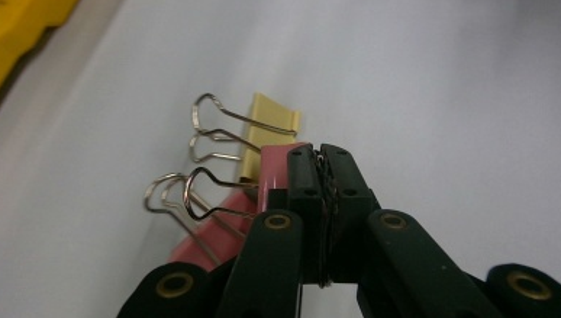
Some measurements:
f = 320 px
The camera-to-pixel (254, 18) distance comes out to 19.0cm.
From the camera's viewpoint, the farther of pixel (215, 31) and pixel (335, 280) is pixel (215, 31).
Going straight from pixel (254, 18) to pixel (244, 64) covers 3.3cm.
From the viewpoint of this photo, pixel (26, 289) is 14.7cm away.
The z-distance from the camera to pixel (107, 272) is 14.7cm.
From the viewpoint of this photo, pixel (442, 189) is 14.9cm away.
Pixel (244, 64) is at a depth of 18.0cm.
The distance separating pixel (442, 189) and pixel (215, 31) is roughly 15.3cm.
